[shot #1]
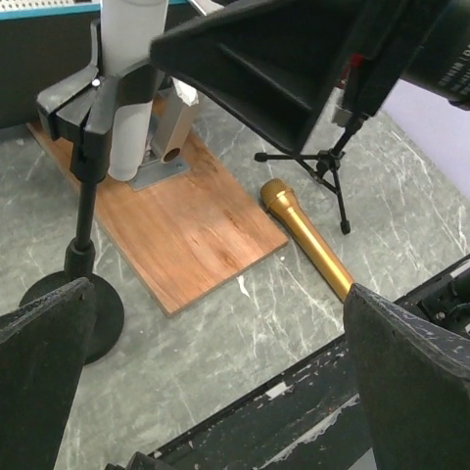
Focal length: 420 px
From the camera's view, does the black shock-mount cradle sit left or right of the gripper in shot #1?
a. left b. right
a
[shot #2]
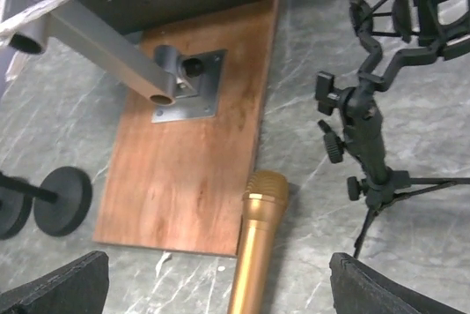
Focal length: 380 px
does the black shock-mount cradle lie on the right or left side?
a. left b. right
b
